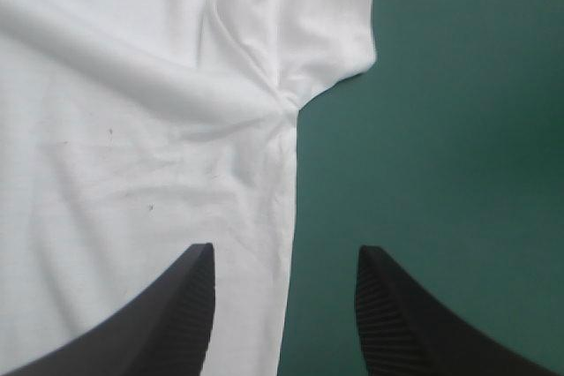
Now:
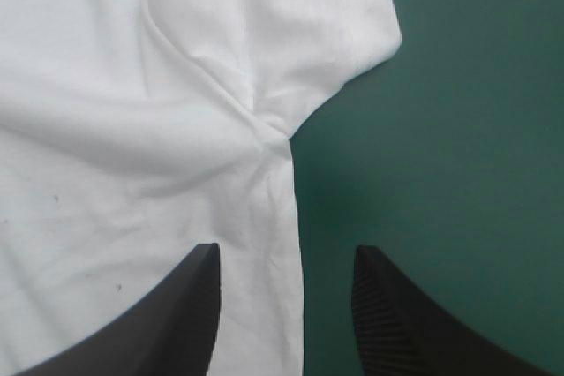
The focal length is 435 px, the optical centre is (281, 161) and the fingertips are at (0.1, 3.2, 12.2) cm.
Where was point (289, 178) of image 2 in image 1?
[294, 139]
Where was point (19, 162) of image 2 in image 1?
[86, 99]
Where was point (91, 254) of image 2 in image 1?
[132, 178]
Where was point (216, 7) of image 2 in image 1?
[264, 17]
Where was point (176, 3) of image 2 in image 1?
[238, 8]
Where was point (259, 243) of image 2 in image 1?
[267, 184]
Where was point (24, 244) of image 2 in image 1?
[77, 163]
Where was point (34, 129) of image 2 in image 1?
[104, 76]
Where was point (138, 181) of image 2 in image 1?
[180, 127]
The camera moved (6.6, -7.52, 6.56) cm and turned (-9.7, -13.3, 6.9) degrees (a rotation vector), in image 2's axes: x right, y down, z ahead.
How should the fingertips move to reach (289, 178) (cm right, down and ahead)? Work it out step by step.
In image 1: (294, 139)
Lens distortion: small
With the camera's turn undone = (294, 139) rotated by (9.7, 13.3, -6.9) degrees = (392, 54)
Parallax in y = 54 - 178 = -124 px
Pixels from centre = 54 - 161 = -107 px
Depth = (focal length * move down - pixels from centre * move ahead) / parallax = (435 * (-7.52) - (-107) * 6.56) / (-124) = (-3271.2 - (-701.92)) / (-124) = -2569.28 / (-124) = 20.7 cm
Right of the camera = (x - centre x) * depth / focal length = (289 - 281) * 20.7 / 435 = 0.4 cm
Down from the camera = (y - centre y) * depth / focal length = (178 - 161) * 20.7 / 435 = 0.8 cm
Offset = (right, down, depth) - fingertips = (0.4, 0.8, 20.7) - (0.1, 3.2, 12.2) = (0.3, -2.4, 8.5) cm
Between the fingers? no
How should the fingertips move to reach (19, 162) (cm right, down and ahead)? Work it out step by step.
In image 1: (86, 99)
Lens distortion: small
With the camera's turn undone = (86, 99) rotated by (9.7, 13.3, -6.9) degrees = (183, 46)
Parallax in x = 183 - 19 = 164 px
Pixels from centre = 183 - 281 = -98 px
Depth = (focal length * move right - pixels from centre * move ahead) / parallax = (435 * 6.6 - (-98) * 6.56) / 164 = (2871 - (-642.88)) / 164 = 3513.88 / 164 = 21.4 cm
Right of the camera ≈ -12.7 cm
Down from the camera ≈ 0.1 cm
Offset = (right, down, depth) - fingertips = (-12.7, 0.1, 21.4) - (0.1, 3.2, 12.2) = (-12.8, -3.1, 9.2) cm
Between the fingers? no
